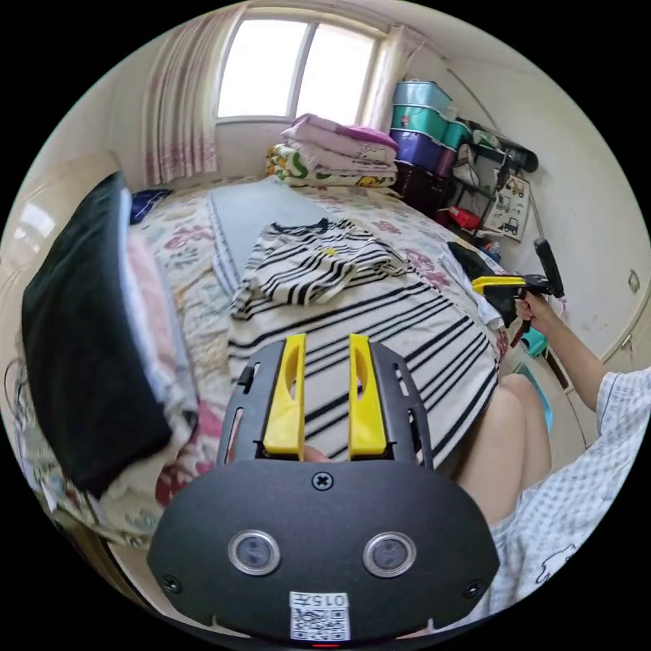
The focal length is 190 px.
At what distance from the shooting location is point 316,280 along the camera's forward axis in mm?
397

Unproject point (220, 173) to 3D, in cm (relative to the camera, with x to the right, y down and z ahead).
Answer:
(-89.9, -134.0, 113.5)

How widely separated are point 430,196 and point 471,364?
2.020 meters

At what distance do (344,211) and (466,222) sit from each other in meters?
1.464

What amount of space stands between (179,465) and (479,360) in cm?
60.3

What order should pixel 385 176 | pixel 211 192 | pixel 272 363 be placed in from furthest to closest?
pixel 385 176 → pixel 211 192 → pixel 272 363

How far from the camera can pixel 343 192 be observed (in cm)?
108.9

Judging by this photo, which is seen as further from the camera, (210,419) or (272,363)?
(210,419)

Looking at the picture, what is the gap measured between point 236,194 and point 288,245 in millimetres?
717

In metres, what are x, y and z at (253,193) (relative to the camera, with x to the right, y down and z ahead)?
(-0.400, -0.761, 0.848)

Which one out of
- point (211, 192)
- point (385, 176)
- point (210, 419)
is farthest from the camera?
point (385, 176)

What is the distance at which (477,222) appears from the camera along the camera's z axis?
4.506 ft

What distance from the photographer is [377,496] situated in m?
0.041

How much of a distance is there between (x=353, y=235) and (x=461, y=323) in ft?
1.404

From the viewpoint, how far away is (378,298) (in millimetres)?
423

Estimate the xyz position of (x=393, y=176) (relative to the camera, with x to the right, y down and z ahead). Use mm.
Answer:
(535, -1233, 1170)

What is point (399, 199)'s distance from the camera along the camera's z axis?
1.438 meters

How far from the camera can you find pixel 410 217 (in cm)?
100.1

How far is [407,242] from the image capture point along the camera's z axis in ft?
2.335

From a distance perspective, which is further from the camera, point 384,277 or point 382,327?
point 384,277

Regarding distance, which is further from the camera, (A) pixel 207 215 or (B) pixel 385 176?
(B) pixel 385 176

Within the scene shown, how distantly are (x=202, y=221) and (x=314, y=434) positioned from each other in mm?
848

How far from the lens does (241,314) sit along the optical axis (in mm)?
347
